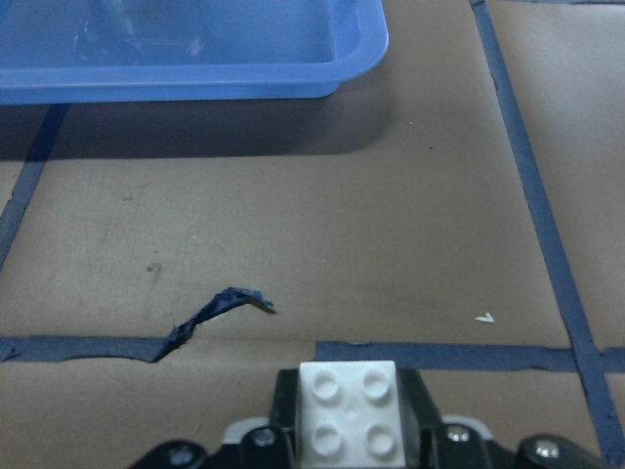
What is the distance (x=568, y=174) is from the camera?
22.2 cm

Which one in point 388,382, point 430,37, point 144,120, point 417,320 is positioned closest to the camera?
point 388,382

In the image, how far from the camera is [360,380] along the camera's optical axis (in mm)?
148

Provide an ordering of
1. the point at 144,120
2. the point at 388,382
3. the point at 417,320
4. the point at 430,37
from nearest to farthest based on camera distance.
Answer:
the point at 388,382
the point at 417,320
the point at 144,120
the point at 430,37

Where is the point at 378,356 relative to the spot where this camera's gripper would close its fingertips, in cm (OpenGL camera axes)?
(1.3, 1.1, -1.3)

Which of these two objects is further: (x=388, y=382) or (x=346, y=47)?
(x=346, y=47)

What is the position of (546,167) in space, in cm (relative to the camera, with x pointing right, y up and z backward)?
(11.4, 3.3, -22.4)

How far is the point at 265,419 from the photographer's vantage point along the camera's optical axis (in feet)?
0.406

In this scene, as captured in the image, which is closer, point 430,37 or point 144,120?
point 144,120

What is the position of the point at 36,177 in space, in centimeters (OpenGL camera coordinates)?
(-13.1, 2.7, -21.3)

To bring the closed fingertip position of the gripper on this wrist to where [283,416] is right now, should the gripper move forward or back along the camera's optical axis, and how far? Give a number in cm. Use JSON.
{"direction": "back", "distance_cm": 3.0}

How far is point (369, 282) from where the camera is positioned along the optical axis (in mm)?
189

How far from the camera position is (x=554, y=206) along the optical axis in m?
0.211

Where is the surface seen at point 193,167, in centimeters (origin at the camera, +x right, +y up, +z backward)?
(-5.8, 3.2, -21.9)

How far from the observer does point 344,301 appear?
18.4 cm

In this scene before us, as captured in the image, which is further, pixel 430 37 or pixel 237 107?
pixel 430 37

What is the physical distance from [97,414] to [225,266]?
0.233ft

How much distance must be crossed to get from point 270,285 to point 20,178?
0.433 ft

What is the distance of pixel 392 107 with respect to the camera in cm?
24.3

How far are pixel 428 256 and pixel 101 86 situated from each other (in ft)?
0.531

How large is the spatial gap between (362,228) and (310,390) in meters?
0.081

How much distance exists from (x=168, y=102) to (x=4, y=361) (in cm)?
14.3

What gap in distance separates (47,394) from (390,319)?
13.0cm

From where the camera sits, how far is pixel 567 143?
0.764 ft

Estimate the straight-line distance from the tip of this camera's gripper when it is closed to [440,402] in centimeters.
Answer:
3.4

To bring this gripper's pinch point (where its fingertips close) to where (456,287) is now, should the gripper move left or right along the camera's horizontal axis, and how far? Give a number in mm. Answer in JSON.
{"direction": "right", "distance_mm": 47}

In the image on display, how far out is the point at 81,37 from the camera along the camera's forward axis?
0.268m
